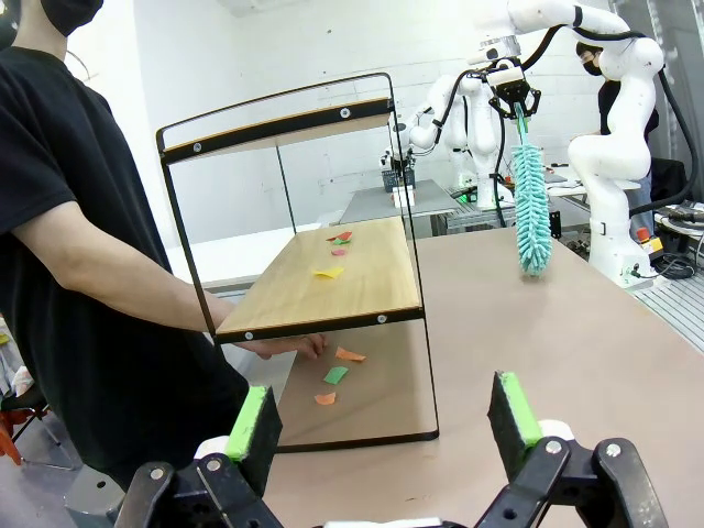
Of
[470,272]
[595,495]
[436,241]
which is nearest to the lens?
[595,495]

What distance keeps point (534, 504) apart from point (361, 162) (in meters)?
3.437

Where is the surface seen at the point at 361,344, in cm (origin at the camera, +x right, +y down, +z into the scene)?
(1.2, 11.8, 62.2)

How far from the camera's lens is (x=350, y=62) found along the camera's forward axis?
3079mm

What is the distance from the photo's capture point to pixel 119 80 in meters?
1.467

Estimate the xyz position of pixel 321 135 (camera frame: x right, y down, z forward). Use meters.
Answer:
(-0.029, -0.122, 0.347)

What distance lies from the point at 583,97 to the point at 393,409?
12.551ft

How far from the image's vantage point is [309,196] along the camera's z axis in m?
3.435

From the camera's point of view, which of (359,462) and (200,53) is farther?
(200,53)

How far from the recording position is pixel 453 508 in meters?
0.304

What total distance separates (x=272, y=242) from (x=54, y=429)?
1810 mm

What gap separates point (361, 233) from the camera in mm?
631

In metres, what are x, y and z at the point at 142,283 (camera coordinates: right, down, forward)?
(-0.243, 0.015, 0.414)

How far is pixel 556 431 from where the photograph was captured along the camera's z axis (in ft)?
0.318

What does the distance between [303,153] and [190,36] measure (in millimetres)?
1443

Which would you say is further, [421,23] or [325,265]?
[421,23]

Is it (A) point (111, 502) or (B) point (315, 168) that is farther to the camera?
(B) point (315, 168)

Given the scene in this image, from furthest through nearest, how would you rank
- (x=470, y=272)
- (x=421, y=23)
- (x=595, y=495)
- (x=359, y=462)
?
(x=421, y=23) > (x=470, y=272) > (x=359, y=462) > (x=595, y=495)

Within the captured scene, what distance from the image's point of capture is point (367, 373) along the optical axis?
1.779 feet

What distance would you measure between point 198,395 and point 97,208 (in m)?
0.326

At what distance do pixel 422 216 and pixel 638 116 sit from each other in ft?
3.905

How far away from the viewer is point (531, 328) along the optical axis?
22.55 inches

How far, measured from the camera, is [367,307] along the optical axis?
14.24 inches
